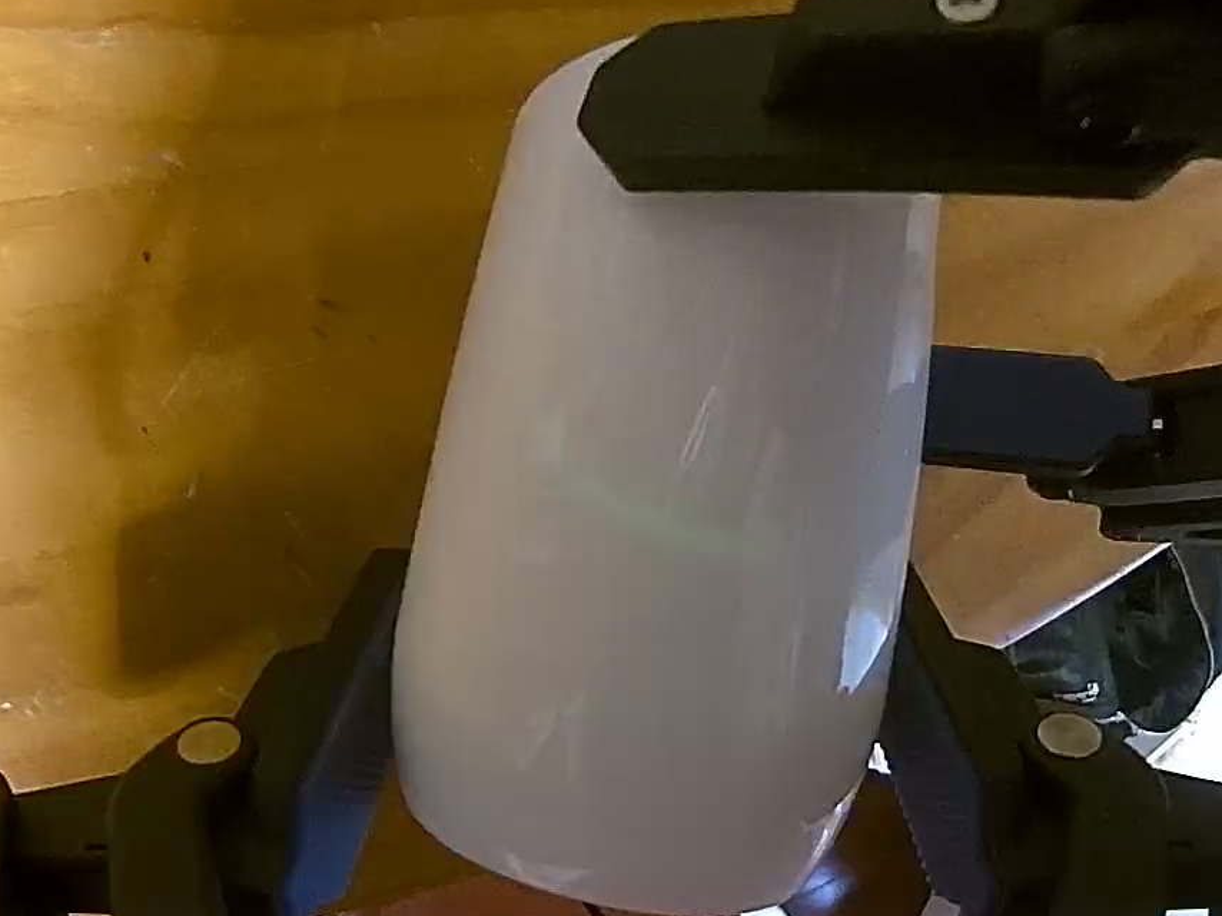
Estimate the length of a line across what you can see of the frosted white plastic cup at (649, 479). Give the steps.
Real size ≈ 5.2 cm
Edges: (436, 441), (914, 527)
Apparent size = √((914 − 436)² + (527 − 441)²) = 486 px
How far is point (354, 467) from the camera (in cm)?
13.3
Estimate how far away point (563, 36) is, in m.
0.166
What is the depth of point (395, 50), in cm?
15.0
